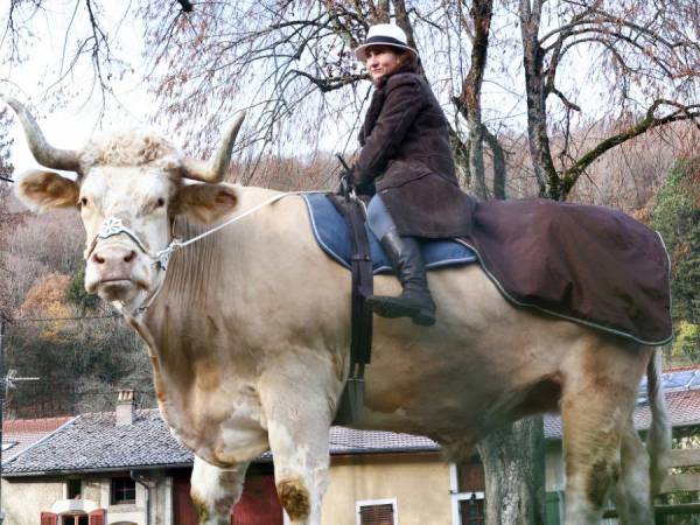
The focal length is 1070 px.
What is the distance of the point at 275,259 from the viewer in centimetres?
570

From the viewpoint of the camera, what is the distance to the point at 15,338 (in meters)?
71.7

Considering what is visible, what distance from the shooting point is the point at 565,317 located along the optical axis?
19.9 ft

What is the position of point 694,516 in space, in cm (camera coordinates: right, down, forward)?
(359, 264, 1110)

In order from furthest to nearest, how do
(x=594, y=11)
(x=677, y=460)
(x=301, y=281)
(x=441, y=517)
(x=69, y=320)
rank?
1. (x=69, y=320)
2. (x=441, y=517)
3. (x=594, y=11)
4. (x=677, y=460)
5. (x=301, y=281)

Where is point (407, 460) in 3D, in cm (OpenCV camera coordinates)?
(196, 672, 3625)

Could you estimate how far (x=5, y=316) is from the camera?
25.3 meters

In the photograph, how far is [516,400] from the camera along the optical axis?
6219 millimetres

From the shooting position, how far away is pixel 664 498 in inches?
569

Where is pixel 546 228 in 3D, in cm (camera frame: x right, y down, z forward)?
(113, -20, 616)

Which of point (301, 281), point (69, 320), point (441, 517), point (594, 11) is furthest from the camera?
point (69, 320)

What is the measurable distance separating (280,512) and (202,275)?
34525 mm

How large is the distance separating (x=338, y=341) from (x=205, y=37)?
9.14 m

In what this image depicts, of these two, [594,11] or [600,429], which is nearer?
[600,429]

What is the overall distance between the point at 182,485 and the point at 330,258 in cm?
3577

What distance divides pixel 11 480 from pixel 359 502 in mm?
14882

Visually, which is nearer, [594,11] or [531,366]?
[531,366]

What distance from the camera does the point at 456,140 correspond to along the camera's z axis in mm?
13531

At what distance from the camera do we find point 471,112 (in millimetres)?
12977

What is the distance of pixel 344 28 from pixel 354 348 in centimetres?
892

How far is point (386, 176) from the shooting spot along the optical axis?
5.97 meters

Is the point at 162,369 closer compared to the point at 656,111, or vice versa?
the point at 162,369

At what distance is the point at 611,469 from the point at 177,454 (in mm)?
35301
